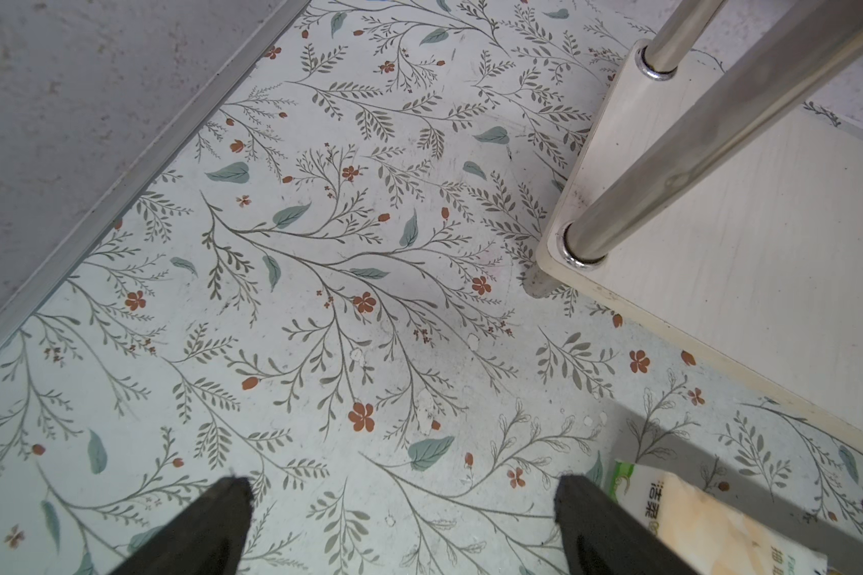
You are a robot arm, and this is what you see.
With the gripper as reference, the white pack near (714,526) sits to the right.
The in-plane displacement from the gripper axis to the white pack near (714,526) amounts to 15.3 centimetres right and 8.5 centimetres down.
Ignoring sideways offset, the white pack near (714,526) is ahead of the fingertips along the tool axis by 4.3 centimetres.
